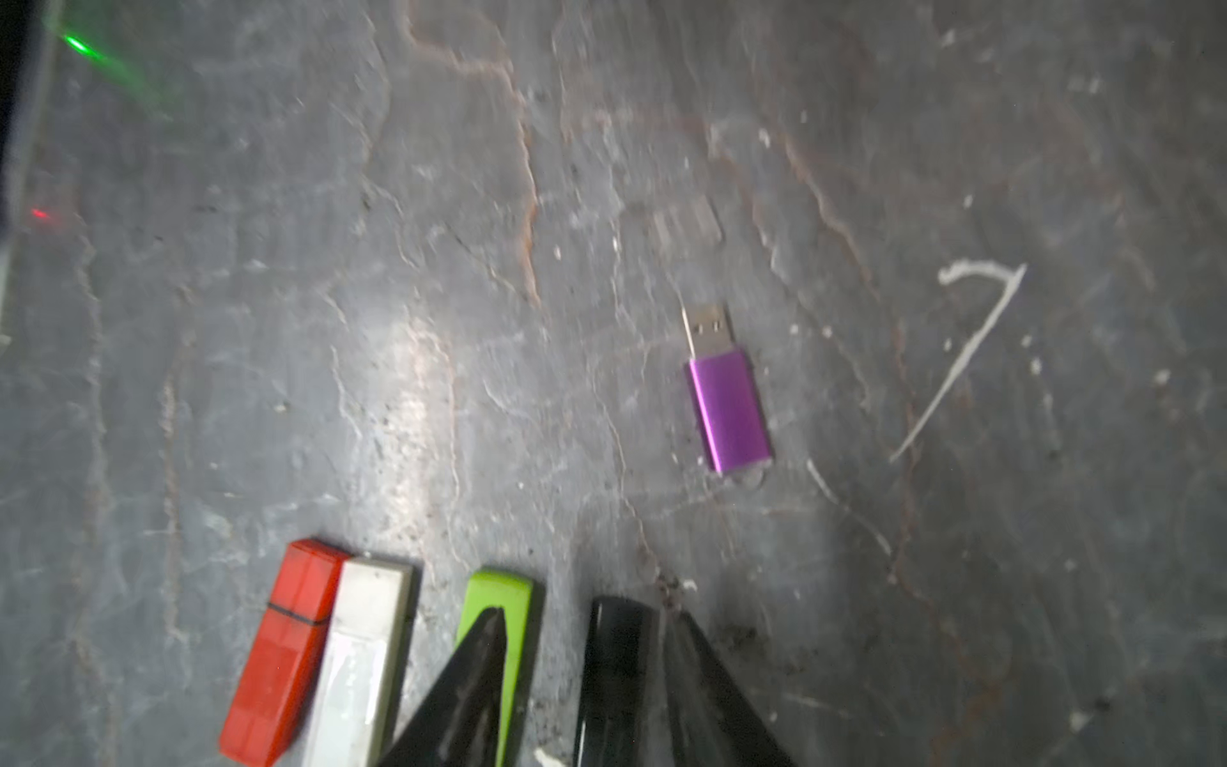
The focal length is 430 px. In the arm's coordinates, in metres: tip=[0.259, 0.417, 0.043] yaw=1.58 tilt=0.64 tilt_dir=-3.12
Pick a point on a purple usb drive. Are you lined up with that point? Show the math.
Purple usb drive: pixel (722, 385)
Spot straight below the gripper: (595, 590)
Offset right in the picture ≈ 0.037 m
Offset up in the picture ≈ 0.055 m
Picture right, in the arm's axes = (cos(yaw), sin(yaw)) = (cos(1.58), sin(1.58)) = (-0.009, 1.000)
Picture up, in the arm's axes = (-sin(yaw), cos(yaw)) = (-1.000, -0.009)
Move = offset right × picture right + offset up × picture up = 0.037 × (-0.009, 1.000) + 0.055 × (-1.000, -0.009) = (-0.055, 0.037) m
New position = tip + move = (0.259, 0.417) + (-0.055, 0.037) = (0.204, 0.454) m
Length of the move = √((-0.055)² + 0.037²) = 0.066 m
Lined up (within 0.02 m)? 0.066 ≥ 0.02, so no
